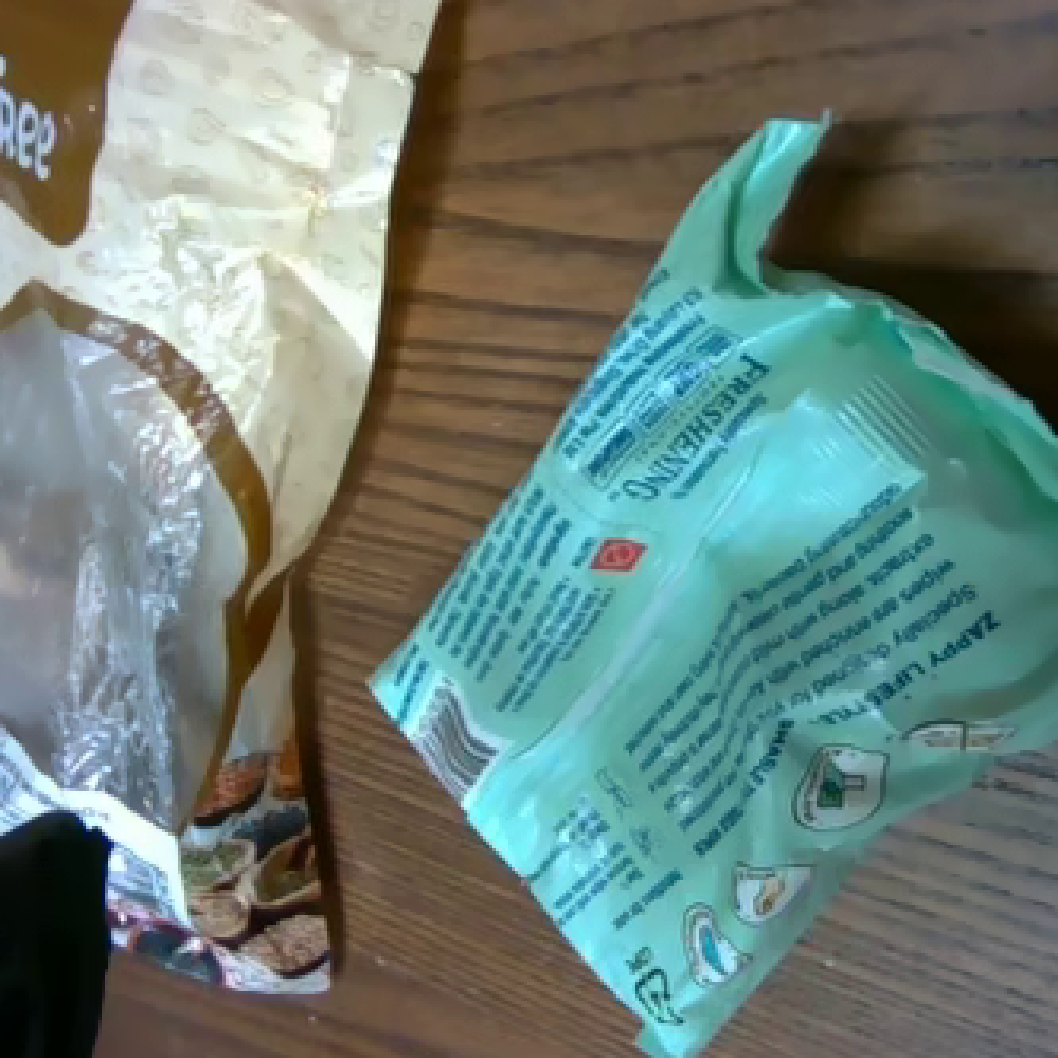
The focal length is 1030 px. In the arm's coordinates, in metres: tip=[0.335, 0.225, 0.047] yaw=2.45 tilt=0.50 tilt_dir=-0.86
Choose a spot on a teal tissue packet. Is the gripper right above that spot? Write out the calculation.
Teal tissue packet: pixel (799, 598)
Where the gripper would land: (741, 757)
Offset right in the image ≈ 0.005 m
Offset up in the image ≈ 0.020 m
Image right, in the arm's axes = (cos(yaw), sin(yaw)) = (cos(2.45), sin(2.45)) = (-0.770, 0.638)
Image up, in the arm's axes = (-sin(yaw), cos(yaw)) = (-0.638, -0.770)
Move = offset right × image right + offset up × image up = 0.005 × (-0.770, 0.638) + 0.020 × (-0.638, -0.770) = (-0.017, -0.012) m
Goal = tip + move = (0.335, 0.225) + (-0.017, -0.012) = (0.318, 0.213) m
Distance to move = √((-0.017)² + (-0.012)²) = 0.021 m
Lined up (within 0.02 m)? 0.021 ≥ 0.02, so no
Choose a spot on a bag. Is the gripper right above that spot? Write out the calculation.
Bag: pixel (93, 106)
Where the gripper would land: (741, 757)
Offset right in the image ≈ -0.110 m
Offset up in the image ≈ 0.066 m
Image right, in the arm's axes = (cos(yaw), sin(yaw)) = (cos(2.45), sin(2.45)) = (-0.770, 0.638)
Image up, in the arm's axes = (-sin(yaw), cos(yaw)) = (-0.638, -0.770)
Move = offset right × image right + offset up × image up = -0.110 × (-0.770, 0.638) + 0.066 × (-0.638, -0.770) = (0.043, -0.121) m
Goal = tip + move = (0.335, 0.225) + (0.043, -0.121) = (0.378, 0.104) m
Distance to move = √(0.043² + (-0.121)²) = 0.128 m
Lined up (within 0.02 m)? 0.128 ≥ 0.02, so no
